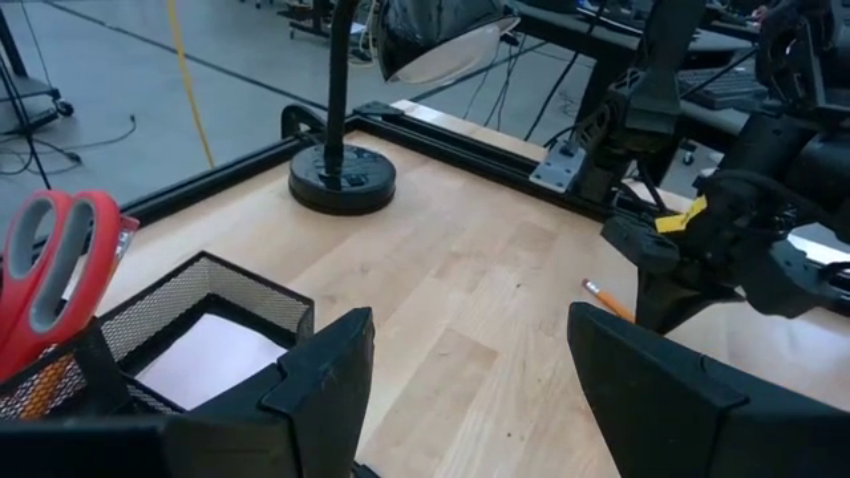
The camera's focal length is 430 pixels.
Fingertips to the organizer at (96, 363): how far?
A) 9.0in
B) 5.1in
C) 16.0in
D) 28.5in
A)

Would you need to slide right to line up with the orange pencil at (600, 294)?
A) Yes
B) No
A)

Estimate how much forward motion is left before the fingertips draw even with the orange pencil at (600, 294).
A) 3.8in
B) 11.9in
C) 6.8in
B)

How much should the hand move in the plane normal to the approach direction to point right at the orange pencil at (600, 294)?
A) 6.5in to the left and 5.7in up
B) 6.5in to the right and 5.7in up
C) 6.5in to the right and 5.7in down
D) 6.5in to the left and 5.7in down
C)

